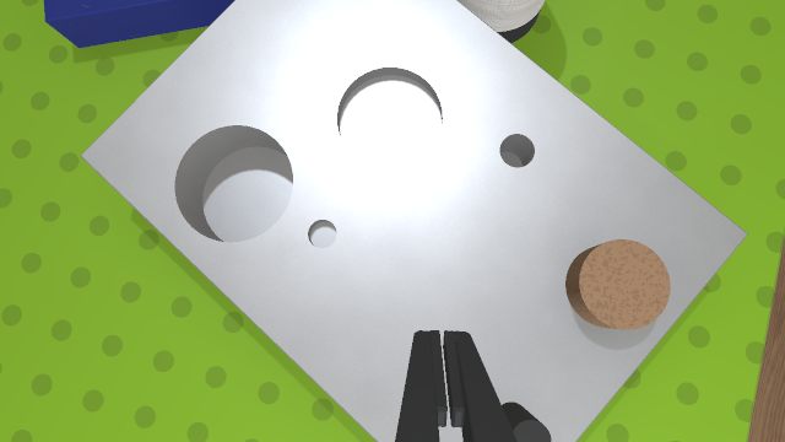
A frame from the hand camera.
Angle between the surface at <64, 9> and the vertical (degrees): 90
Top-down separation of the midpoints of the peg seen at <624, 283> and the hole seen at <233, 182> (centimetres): 14.9
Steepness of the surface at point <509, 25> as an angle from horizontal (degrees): 90
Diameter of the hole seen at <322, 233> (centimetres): 1.1
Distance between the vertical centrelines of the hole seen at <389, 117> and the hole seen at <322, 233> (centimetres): 5.3
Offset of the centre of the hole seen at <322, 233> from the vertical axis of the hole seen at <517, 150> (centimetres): 8.3
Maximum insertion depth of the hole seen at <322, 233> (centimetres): 0.5
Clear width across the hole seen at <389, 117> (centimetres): 4.2
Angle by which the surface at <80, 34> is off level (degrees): 90
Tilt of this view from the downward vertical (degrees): 9
